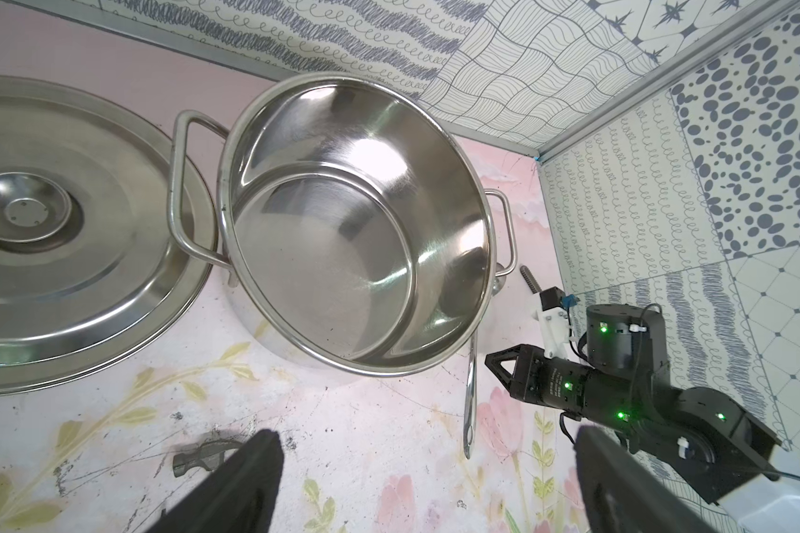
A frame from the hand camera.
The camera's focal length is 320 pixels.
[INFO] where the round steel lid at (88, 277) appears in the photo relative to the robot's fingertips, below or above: above
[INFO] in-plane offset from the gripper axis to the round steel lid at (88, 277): 29.9 cm to the left, then 4.8 cm down
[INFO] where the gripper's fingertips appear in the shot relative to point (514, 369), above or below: below
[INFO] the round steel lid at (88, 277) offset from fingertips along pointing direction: 18.4 cm
